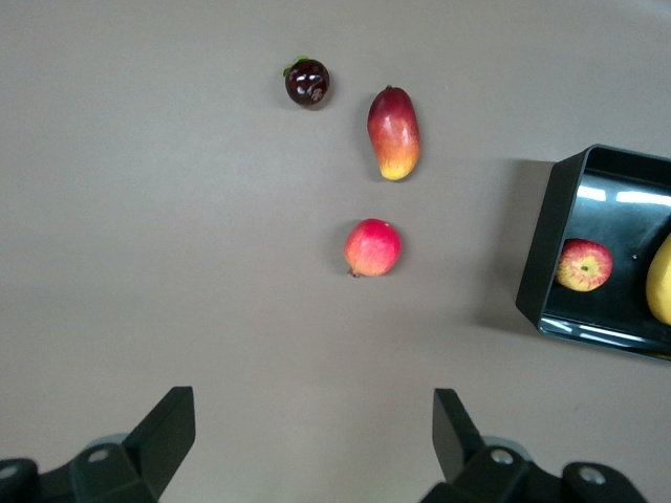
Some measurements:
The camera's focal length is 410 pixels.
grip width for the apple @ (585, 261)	2.6 in
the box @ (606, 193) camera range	22.8 in
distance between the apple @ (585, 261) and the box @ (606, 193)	5.0 in
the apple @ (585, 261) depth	20.7 in
